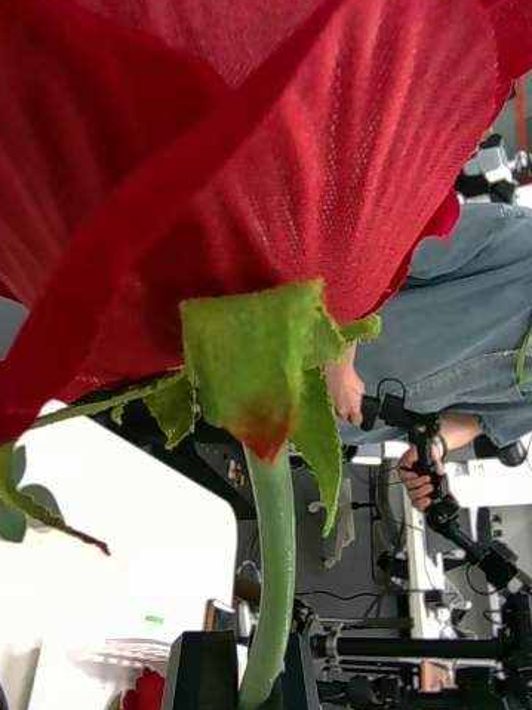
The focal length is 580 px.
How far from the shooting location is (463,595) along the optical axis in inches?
118.77

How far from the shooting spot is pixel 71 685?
0.581 m

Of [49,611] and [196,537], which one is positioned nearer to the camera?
[49,611]

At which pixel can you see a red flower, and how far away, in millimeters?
(144, 698), 568 millimeters

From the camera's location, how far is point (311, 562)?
3.387 meters

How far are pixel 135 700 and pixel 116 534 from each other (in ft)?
0.619

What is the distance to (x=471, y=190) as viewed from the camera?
3561 mm

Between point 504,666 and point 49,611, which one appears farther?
point 504,666

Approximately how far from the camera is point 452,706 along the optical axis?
833 millimetres

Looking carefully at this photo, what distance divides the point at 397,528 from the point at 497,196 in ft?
6.775

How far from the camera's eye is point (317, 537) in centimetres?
348.7

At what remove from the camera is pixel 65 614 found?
605 mm

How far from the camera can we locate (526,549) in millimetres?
4554

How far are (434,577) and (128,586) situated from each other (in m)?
2.332

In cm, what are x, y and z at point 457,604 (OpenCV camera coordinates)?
(90.5, 118.3, 276.6)

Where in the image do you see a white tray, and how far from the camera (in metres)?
(85, 670), 0.602 metres

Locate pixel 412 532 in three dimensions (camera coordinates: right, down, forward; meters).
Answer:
(0.663, 0.807, 2.647)

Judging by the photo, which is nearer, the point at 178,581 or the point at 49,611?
the point at 49,611
